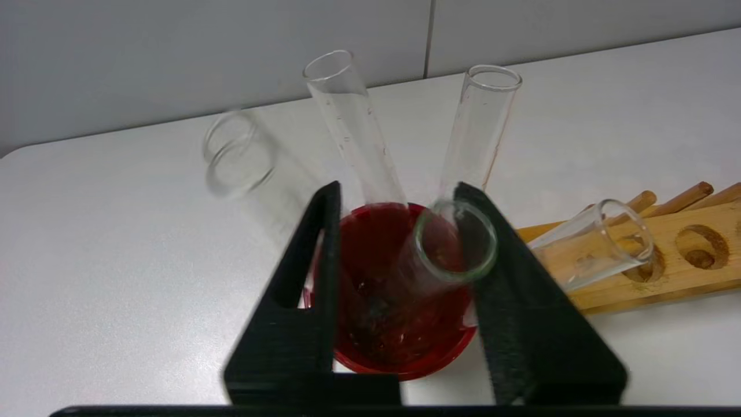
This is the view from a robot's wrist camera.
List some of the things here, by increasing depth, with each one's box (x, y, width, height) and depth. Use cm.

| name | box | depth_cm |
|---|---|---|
| wooden test tube rack | [518, 182, 223, 132] | 17.7 |
| clear glass test tube | [206, 115, 118, 135] | 31.5 |

